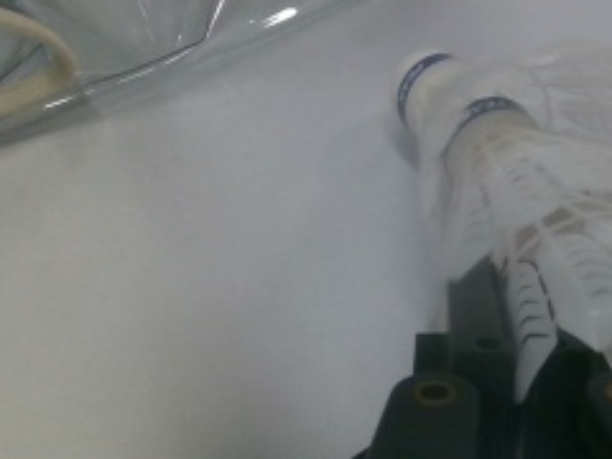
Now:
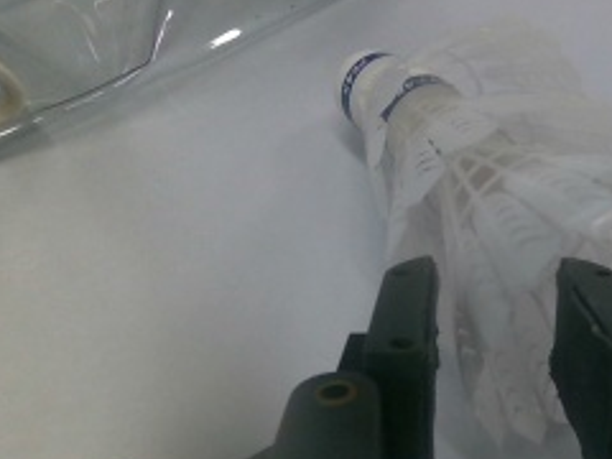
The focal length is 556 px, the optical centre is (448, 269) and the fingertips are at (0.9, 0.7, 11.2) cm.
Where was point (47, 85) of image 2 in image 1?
[98, 56]
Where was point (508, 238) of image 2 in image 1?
[579, 280]
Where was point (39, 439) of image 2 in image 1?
[71, 433]
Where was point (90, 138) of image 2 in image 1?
[139, 115]
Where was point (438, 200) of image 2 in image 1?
[498, 236]
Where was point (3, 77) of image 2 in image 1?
[56, 48]
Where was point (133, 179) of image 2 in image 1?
[180, 163]
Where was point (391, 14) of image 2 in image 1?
[455, 2]
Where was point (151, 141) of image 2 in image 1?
[201, 123]
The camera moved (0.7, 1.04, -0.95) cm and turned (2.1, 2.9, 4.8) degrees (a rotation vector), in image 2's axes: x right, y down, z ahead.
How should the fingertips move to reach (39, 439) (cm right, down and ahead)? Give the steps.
Same point in image 1: (71, 433)
Lens distortion: small
Without the rotation = (71, 433) rotated by (-2.1, -2.9, -4.8) degrees = (40, 496)
Parallax in y = 496 − 439 = 57 px
Pixels from centre = 496 − 269 = 227 px
Depth = (focal length × move down − pixels from centre × move ahead) / parallax = (556 × 1.04 − 227 × (-0.95)) / 57 = (578.24 − (-215.65)) / 57 = 793.89 / 57 = 13.9 cm
Right of the camera = (x − centre x) × depth / focal length = (39 − 448) × 13.9 / 556 = -10.2 cm
Down from the camera = (y − centre y) × depth / focal length = (439 − 269) × 13.9 / 556 = 4.2 cm
From the fingertips = (right, down, depth) − fingertips = (-10.2, 4.2, 13.9) − (0.9, 0.7, 11.2) = (-11.1, 3.5, 2.7) cm
Between the fingers? no
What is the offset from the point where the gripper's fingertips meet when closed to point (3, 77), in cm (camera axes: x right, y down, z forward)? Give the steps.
Same point in image 1: (56, 48)
Lens distortion: small
Without the rotation = (56, 48) rotated by (-2.1, -2.9, -4.8) degrees = (1, 99)
Parallax in y = 99 − 77 = 22 px
Pixels from centre = 99 − 269 = -170 px
Depth = (focal length × move down − pixels from centre × move ahead) / parallax = (556 × 1.04 − (-170) × (-0.95)) / 22 = (578.24 − 161.5) / 22 = 416.74 / 22 = 18.9 cm
Right of the camera ≈ -15.3 cm
Down from the camera ≈ -6.6 cm
From the fingertips = (right, down, depth) − fingertips = (-15.3, -6.6, 18.9) − (0.9, 0.7, 11.2) = (-16.2, -7.3, 7.7) cm
Between the fingers? no
